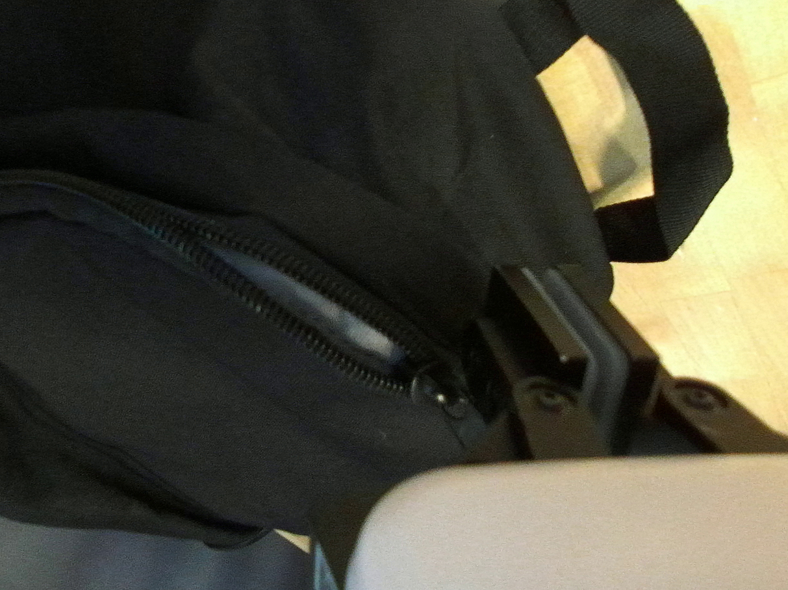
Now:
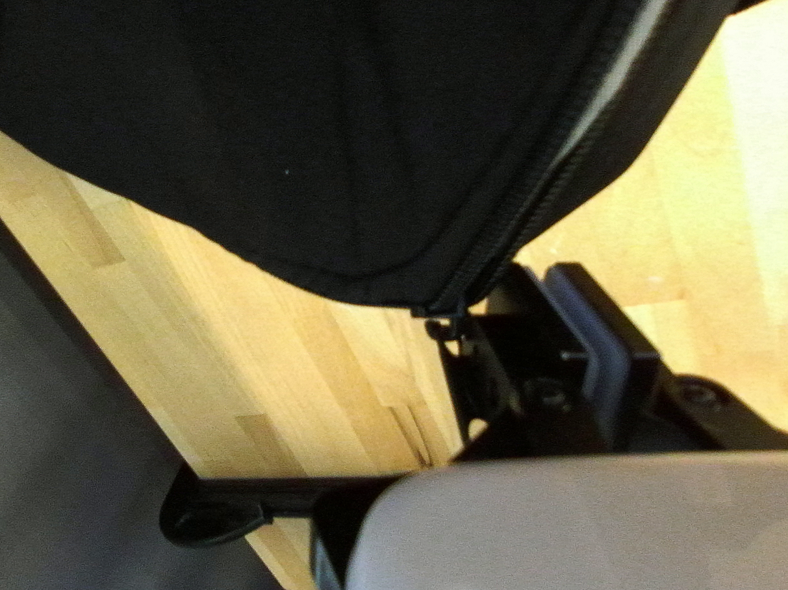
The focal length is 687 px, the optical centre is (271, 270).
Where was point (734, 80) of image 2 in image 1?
hidden
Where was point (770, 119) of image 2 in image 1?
hidden
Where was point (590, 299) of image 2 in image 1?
on the gripper
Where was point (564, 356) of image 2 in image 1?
on the gripper
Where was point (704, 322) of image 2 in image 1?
hidden
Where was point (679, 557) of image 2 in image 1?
on the gripper
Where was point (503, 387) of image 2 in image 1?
on the gripper
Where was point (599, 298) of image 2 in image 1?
on the gripper
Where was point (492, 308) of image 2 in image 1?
on the gripper
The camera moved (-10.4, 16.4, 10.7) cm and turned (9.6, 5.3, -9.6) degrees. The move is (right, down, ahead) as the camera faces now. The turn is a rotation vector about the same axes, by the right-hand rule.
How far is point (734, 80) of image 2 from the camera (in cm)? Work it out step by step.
Match in image 1: hidden, so can't triangulate
Depth by eye ≈ 24.6 cm
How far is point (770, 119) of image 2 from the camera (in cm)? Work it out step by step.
Match in image 1: hidden, so can't triangulate
Depth by eye ≈ 25.0 cm
